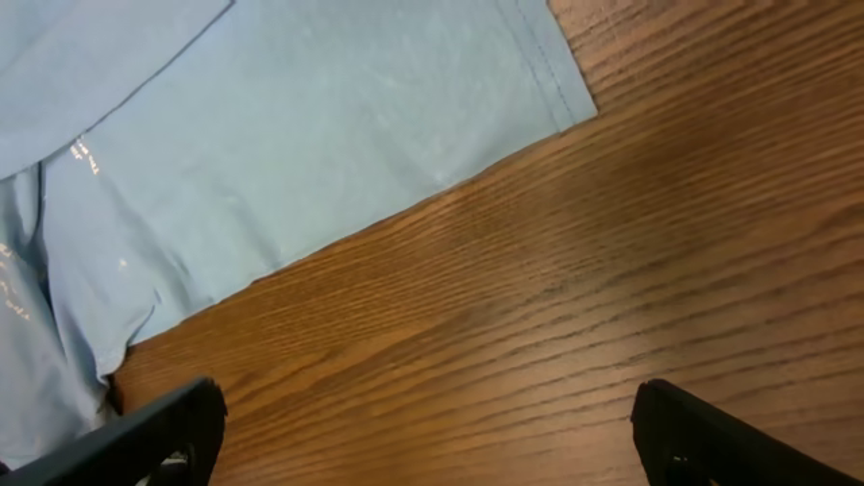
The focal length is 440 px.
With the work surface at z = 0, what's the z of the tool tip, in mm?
Roughly 111 mm
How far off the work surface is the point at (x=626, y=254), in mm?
Roughly 0 mm
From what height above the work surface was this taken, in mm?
Roughly 183 mm
